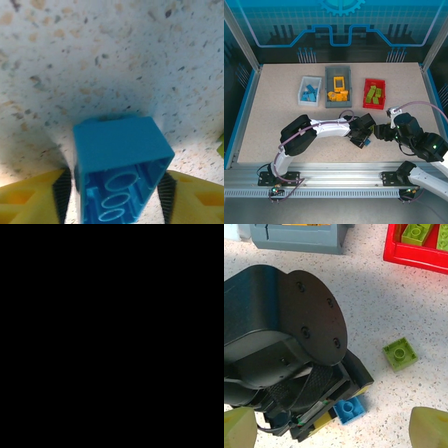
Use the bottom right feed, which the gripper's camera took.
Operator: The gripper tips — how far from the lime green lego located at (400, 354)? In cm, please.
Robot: ~23.3cm.
